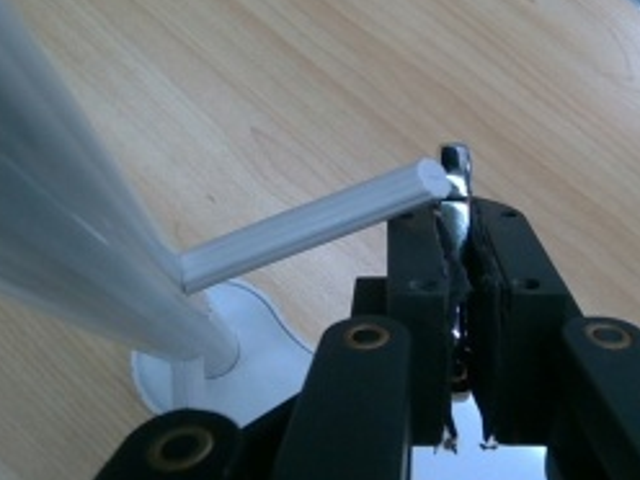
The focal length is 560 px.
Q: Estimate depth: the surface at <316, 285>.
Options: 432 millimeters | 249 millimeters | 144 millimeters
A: 249 millimeters
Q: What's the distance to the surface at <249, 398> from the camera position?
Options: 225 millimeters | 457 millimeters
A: 225 millimeters
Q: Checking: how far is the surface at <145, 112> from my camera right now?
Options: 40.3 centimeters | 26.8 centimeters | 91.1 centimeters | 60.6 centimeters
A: 26.8 centimeters
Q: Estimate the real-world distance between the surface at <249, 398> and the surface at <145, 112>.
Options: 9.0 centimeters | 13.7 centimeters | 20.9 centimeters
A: 13.7 centimeters
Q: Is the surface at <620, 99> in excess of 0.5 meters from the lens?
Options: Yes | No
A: No
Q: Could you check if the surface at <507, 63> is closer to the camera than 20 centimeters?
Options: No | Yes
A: No
